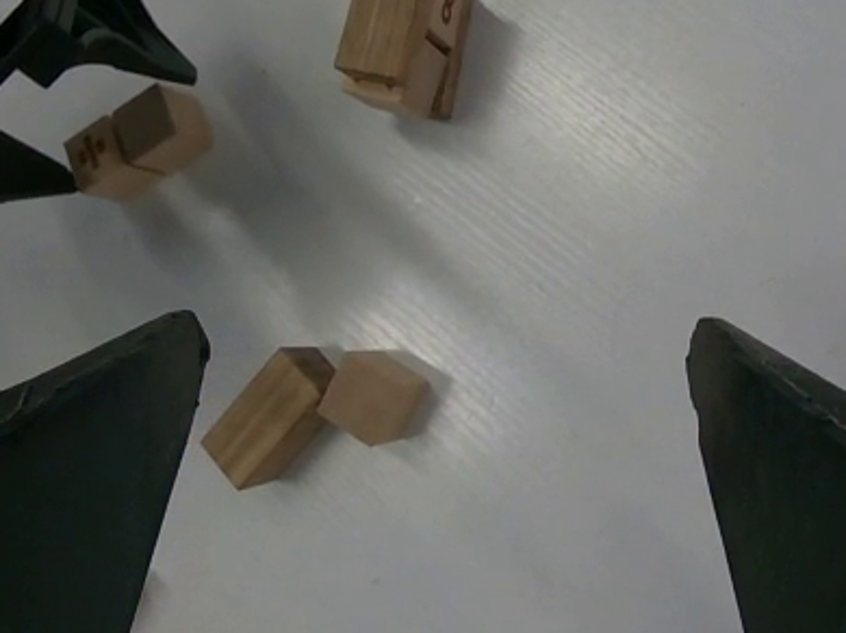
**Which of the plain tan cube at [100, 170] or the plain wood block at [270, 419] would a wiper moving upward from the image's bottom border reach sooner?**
the plain wood block

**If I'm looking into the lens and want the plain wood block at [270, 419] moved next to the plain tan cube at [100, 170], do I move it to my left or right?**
right

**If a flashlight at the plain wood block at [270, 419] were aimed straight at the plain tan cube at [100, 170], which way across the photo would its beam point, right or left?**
left

